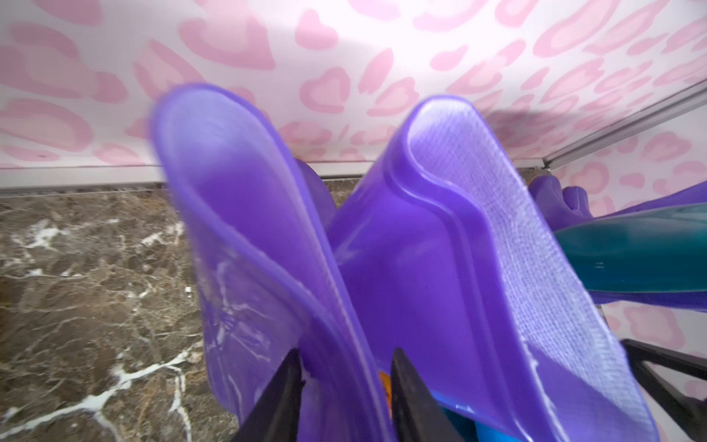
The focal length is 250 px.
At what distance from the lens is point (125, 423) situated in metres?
0.24

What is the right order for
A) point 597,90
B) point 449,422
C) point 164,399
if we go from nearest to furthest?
point 449,422 → point 164,399 → point 597,90

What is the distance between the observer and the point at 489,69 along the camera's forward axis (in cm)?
28.8

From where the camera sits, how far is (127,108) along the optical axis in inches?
9.08

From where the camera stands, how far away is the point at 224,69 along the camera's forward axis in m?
0.21

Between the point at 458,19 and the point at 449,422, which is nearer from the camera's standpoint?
the point at 449,422

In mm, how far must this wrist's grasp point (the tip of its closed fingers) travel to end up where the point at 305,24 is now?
221

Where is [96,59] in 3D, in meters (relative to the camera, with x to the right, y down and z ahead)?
(-0.186, -0.113, 0.184)

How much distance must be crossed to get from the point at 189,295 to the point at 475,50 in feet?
1.31

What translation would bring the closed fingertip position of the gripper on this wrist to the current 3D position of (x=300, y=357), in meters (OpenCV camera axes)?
(-0.018, 0.000, 0.001)

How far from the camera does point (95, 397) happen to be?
0.768 ft

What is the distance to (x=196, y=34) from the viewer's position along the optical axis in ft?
0.60

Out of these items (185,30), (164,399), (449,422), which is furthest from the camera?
(164,399)

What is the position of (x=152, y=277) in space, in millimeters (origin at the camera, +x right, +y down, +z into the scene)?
(-213, 60, 273)

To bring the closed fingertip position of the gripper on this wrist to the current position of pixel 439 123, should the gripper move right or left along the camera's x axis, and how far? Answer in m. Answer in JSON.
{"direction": "right", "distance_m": 0.037}

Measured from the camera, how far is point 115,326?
25.2 cm

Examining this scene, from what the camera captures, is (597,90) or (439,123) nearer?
(439,123)

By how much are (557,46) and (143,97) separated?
43.1 centimetres

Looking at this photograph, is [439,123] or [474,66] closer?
[439,123]

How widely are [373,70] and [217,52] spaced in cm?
14.4

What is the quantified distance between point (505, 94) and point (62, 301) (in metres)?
0.56

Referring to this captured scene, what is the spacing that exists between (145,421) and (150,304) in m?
0.10

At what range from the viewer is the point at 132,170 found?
0.30 meters

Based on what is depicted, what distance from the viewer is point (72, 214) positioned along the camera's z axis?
0.26 metres

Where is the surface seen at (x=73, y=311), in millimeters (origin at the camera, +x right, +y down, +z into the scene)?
(-269, 85, 244)

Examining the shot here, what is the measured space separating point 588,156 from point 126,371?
0.91 m

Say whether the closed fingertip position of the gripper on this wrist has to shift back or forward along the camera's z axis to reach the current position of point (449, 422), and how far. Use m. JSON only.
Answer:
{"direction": "back", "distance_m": 0.034}
